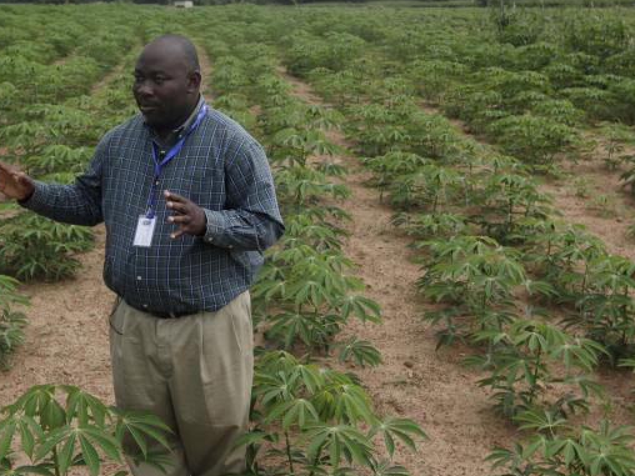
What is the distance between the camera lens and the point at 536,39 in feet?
44.8

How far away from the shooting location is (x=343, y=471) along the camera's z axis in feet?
8.17

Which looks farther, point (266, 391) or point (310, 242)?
point (310, 242)

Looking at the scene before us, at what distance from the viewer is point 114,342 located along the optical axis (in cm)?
211

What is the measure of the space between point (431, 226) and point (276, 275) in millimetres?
1513

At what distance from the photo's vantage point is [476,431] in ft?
10.9

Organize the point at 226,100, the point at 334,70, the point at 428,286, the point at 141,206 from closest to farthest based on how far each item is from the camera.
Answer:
the point at 141,206, the point at 428,286, the point at 226,100, the point at 334,70

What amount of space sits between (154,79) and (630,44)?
11.1m

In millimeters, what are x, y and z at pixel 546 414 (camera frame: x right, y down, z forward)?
(946, 737, 3074)

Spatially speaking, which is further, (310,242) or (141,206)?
(310,242)

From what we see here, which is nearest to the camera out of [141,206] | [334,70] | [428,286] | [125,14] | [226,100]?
[141,206]

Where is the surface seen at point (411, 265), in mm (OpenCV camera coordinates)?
(675, 200, 5229)

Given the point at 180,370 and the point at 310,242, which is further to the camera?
the point at 310,242

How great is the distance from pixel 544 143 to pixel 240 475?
235 inches

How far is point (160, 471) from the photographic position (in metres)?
2.17

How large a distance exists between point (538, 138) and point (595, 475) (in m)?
5.14

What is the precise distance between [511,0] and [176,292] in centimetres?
1776

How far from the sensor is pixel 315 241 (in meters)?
4.51

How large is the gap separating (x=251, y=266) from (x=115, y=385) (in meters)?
0.57

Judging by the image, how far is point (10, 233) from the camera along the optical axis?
4.41 meters

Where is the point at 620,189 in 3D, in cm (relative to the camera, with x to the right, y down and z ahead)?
(288, -48, 712)

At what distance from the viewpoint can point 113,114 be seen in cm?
789

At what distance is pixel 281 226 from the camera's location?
2058mm
